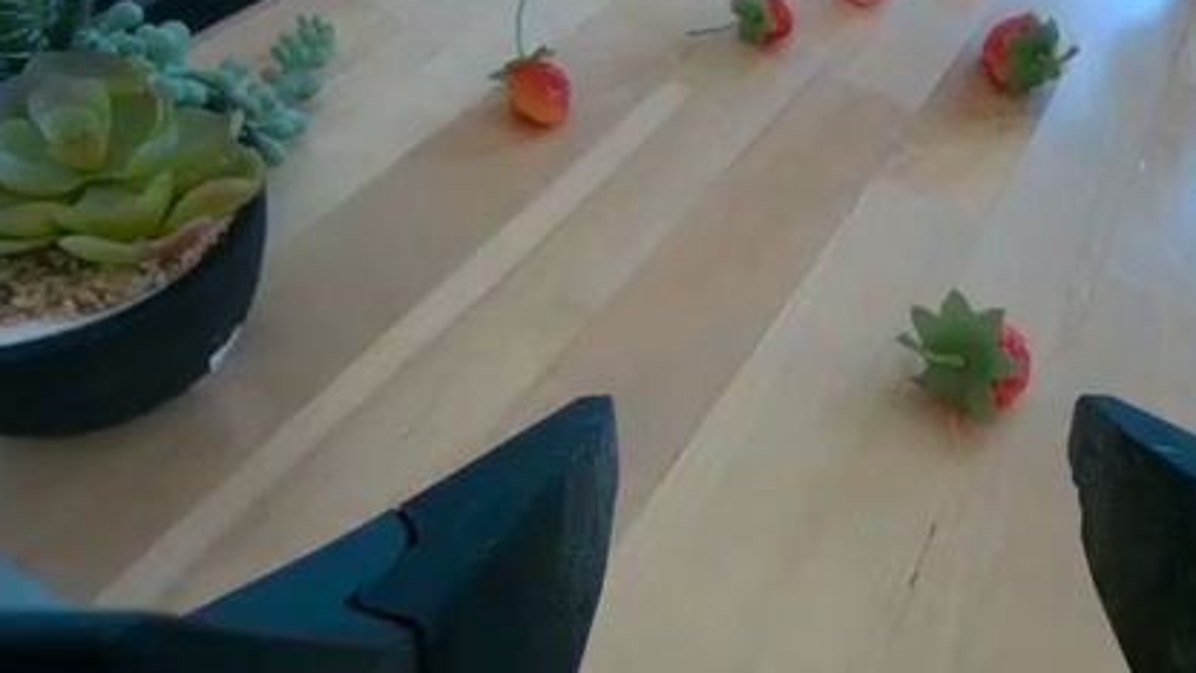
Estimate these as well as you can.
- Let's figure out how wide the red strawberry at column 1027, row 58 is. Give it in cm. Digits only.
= 3.4
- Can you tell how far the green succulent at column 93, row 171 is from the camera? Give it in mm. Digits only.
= 204
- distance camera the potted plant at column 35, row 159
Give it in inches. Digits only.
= 7.9
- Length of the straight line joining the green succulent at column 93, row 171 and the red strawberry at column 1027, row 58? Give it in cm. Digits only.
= 35.2
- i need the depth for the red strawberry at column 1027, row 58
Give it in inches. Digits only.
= 16.3
